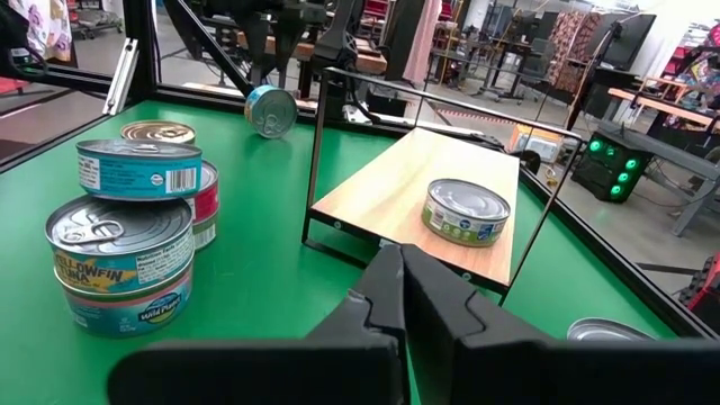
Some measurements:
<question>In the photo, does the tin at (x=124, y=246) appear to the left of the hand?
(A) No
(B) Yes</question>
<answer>(B) Yes</answer>
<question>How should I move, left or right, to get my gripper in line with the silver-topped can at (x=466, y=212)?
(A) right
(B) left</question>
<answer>(A) right</answer>
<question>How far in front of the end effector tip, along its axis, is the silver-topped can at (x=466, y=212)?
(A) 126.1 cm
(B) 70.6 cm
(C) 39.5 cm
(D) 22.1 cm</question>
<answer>(D) 22.1 cm</answer>
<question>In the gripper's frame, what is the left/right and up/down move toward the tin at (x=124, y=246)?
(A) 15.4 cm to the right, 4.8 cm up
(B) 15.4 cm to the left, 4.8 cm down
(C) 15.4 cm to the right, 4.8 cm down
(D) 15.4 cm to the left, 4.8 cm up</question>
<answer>(B) 15.4 cm to the left, 4.8 cm down</answer>
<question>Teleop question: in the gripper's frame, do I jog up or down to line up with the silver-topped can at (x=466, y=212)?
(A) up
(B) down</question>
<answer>(B) down</answer>
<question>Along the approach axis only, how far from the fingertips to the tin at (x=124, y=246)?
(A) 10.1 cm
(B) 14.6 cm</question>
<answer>(A) 10.1 cm</answer>
